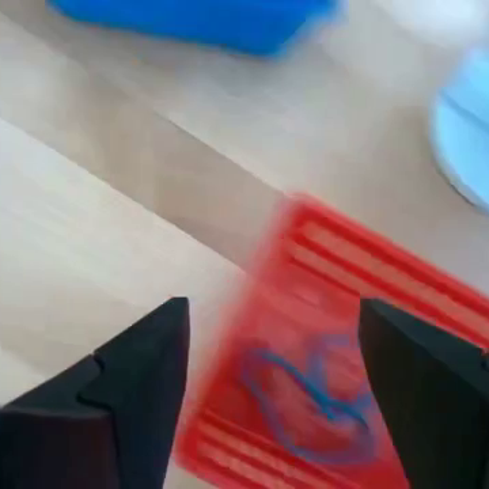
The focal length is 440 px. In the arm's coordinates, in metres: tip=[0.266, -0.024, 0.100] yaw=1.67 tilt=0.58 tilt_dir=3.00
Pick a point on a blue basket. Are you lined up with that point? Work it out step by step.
Blue basket: at (250, 26)
Going straight down, the gripper lands at: (224, 326)
Error right in the picture ≈ 0.008 m
Error up in the picture ≈ 0.148 m
Picture right, in the arm's axes = (cos(yaw), sin(yaw)) = (cos(1.67), sin(1.67)) = (-0.099, 0.995)
Picture up, in the arm's axes = (-sin(yaw), cos(yaw)) = (-0.995, -0.099)
Move = error right · picture right + error up · picture up = 0.008 · (-0.099, 0.995) + 0.148 · (-0.995, -0.099) = (-0.148, -0.007) m
Target = tip + move = (0.266, -0.024) + (-0.148, -0.007) = (0.118, -0.031) m
Distance to move = √((-0.148)² + (-0.007)²) = 0.148 m
Lined up (within 0.02 m)? 0.148 ≥ 0.02, so no
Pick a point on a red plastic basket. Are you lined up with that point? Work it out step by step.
Red plastic basket: at (265, 439)
Going straight down, the gripper lands at: (224, 326)
Error right in the picture ≈ 0.021 m
Error up in the picture ≈ -0.054 m
Picture right, in the arm's axes = (cos(yaw), sin(yaw)) = (cos(1.67), sin(1.67)) = (-0.099, 0.995)
Picture up, in the arm's axes = (-sin(yaw), cos(yaw)) = (-0.995, -0.099)
Move = error right · picture right + error up · picture up = 0.021 · (-0.099, 0.995) + (-0.054) · (-0.995, -0.099) = (0.052, 0.026) m
Target = tip + move = (0.266, -0.024) + (0.052, 0.026) = (0.318, 0.002) m
Distance to move = √(0.052² + 0.026²) = 0.058 m
Lined up (within 0.02 m)? 0.058 ≥ 0.02, so no
